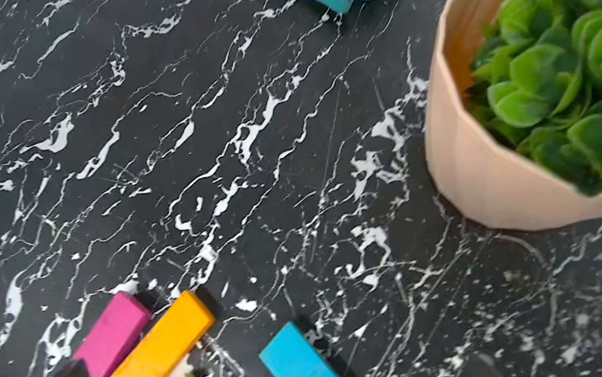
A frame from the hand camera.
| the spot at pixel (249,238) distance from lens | 0.295 m. |
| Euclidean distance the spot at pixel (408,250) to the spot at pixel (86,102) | 0.314 m. |
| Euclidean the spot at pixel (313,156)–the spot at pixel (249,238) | 0.079 m. |
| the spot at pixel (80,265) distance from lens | 0.305 m. |
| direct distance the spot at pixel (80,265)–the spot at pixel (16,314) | 0.060 m. |
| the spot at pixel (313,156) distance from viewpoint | 0.308 m. |
